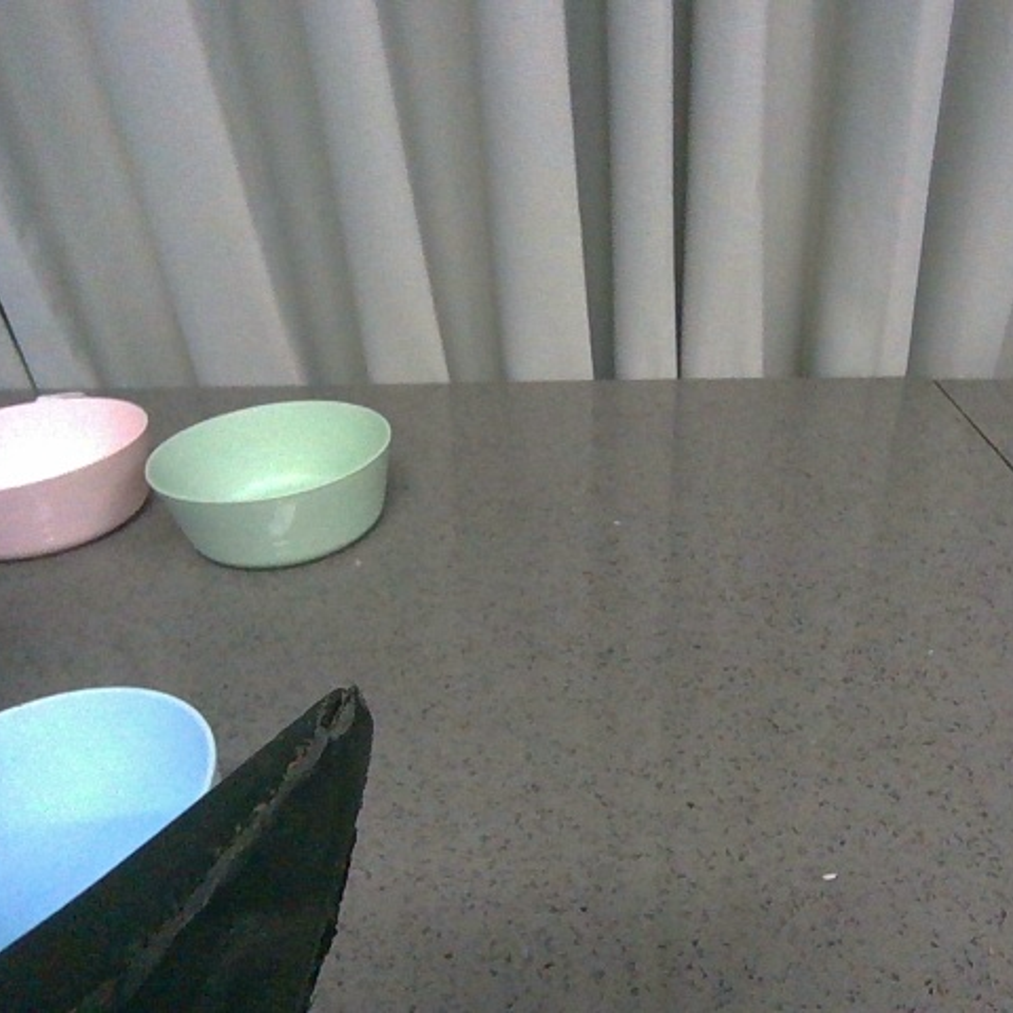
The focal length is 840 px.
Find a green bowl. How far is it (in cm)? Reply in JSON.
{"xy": [304, 511], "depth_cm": 38.5}
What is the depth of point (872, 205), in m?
0.571
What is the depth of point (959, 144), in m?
0.567
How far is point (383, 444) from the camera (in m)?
0.437
